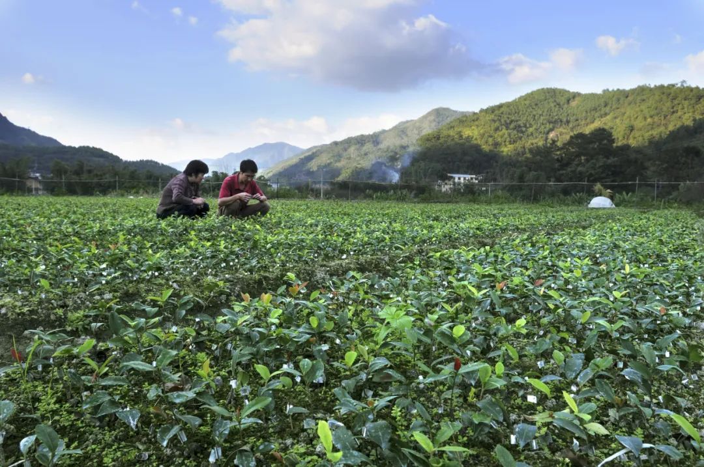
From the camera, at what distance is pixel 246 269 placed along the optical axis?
328 centimetres

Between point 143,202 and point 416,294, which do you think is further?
point 143,202

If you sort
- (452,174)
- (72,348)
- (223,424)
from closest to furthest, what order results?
(223,424), (72,348), (452,174)

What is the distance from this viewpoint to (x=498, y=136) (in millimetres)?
66812

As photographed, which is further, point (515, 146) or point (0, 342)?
point (515, 146)

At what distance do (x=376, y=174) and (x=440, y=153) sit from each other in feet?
38.2

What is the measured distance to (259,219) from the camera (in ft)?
20.9

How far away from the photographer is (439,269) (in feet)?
10.7

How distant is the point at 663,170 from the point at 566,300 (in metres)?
45.3

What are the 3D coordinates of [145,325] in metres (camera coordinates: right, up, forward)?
(-0.89, -0.40, 1.74)

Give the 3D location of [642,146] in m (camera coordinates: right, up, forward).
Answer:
(32.26, 9.70, 44.97)

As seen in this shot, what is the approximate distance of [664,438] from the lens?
1294 millimetres

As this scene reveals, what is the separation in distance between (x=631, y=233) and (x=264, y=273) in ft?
18.8

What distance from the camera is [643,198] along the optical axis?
2095 centimetres

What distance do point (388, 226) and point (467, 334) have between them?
4.23 m

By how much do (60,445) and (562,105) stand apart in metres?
85.7

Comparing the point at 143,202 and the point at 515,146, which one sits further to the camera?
the point at 515,146

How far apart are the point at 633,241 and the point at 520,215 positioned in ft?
18.0

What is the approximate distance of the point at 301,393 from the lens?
5.03 feet

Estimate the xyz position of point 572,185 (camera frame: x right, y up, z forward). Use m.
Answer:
(13.28, 2.86, 24.36)

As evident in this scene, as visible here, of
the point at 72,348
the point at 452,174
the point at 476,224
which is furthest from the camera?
the point at 452,174

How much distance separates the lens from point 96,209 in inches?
340

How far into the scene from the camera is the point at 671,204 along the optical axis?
63.7 feet
